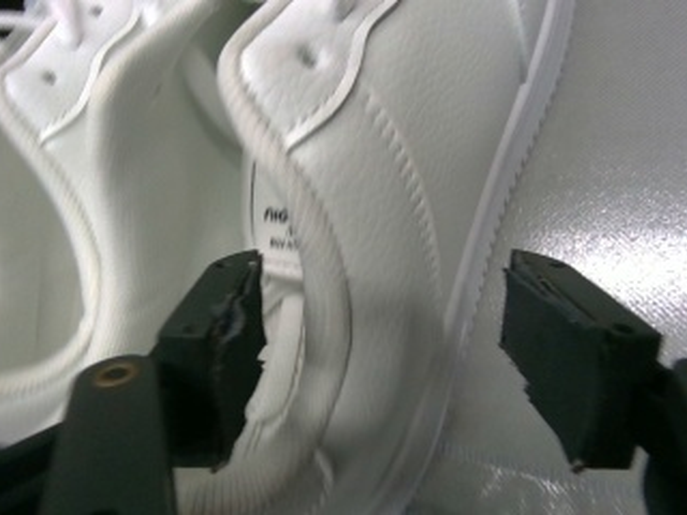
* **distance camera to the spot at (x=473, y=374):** 6 in.
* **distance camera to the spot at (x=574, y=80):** 7 in.
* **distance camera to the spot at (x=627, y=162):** 6 in.
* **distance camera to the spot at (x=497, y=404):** 6 in.
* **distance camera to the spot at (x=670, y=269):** 6 in.
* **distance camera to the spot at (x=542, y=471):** 6 in.
